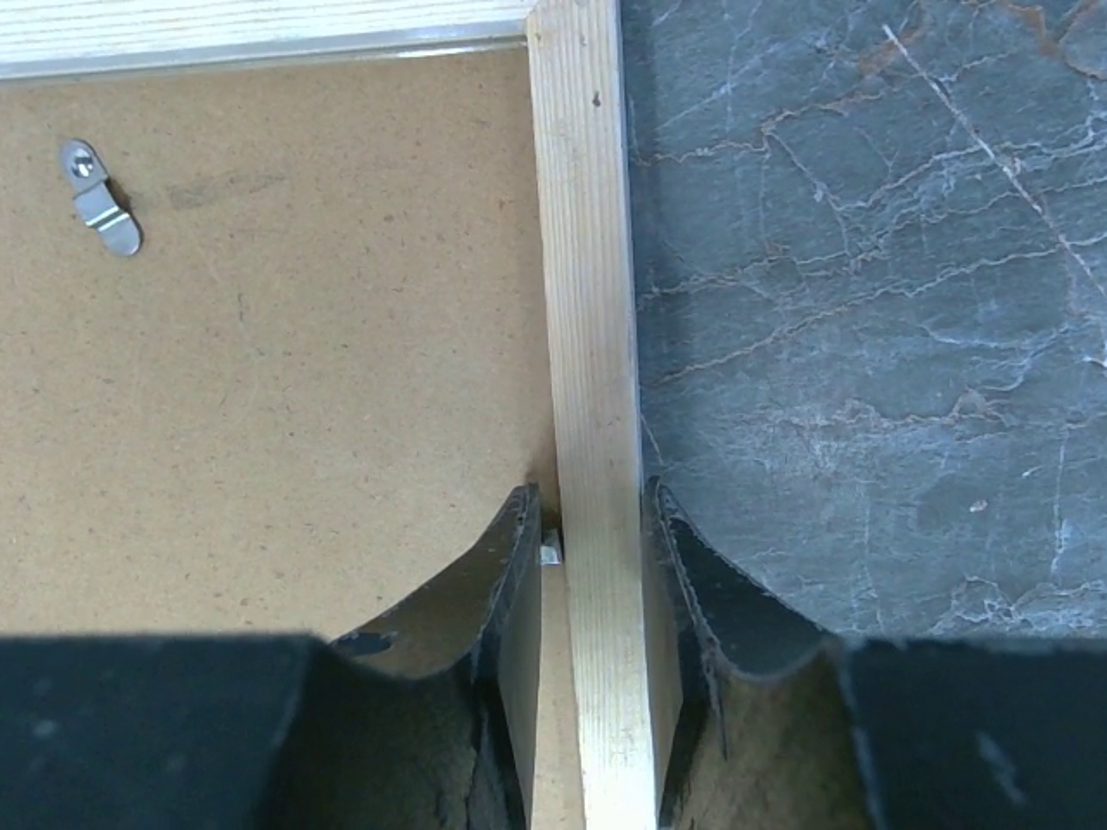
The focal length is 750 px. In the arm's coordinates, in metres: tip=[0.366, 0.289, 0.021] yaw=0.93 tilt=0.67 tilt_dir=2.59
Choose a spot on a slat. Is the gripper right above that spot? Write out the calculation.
Slat: pixel (594, 445)
Spot straight below the gripper: (595, 499)
Offset right in the image ≈ 0.000 m
Offset up in the image ≈ 0.011 m
Image right, in the arm's axes = (cos(yaw), sin(yaw)) = (cos(0.93), sin(0.93)) = (0.598, 0.802)
Image up, in the arm's axes = (-sin(yaw), cos(yaw)) = (-0.802, 0.598)
Move = offset right × image right + offset up × image up = 0.000 × (0.598, 0.802) + 0.011 × (-0.802, 0.598) = (-0.009, 0.007) m
Goal = tip + move = (0.366, 0.289) + (-0.009, 0.007) = (0.357, 0.296) m
Distance to move = √((-0.009)² + 0.007²) = 0.011 m
Lined up (within 0.02 m)? 0.011 < 0.02, so yes
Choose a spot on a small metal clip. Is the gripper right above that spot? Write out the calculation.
Small metal clip: pixel (104, 217)
Spot straight below the gripper: (595, 499)
Offset right in the image ≈ -0.095 m
Offset up in the image ≈ 0.055 m
Image right, in the arm's axes = (cos(yaw), sin(yaw)) = (cos(0.93), sin(0.93)) = (0.598, 0.802)
Image up, in the arm's axes = (-sin(yaw), cos(yaw)) = (-0.802, 0.598)
Move = offset right × image right + offset up × image up = -0.095 × (0.598, 0.802) + 0.055 × (-0.802, 0.598) = (-0.101, -0.043) m
Goal = tip + move = (0.366, 0.289) + (-0.101, -0.043) = (0.265, 0.246) m
Distance to move = √((-0.101)² + (-0.043)²) = 0.110 m
Lined up (within 0.02 m)? 0.110 ≥ 0.02, so no
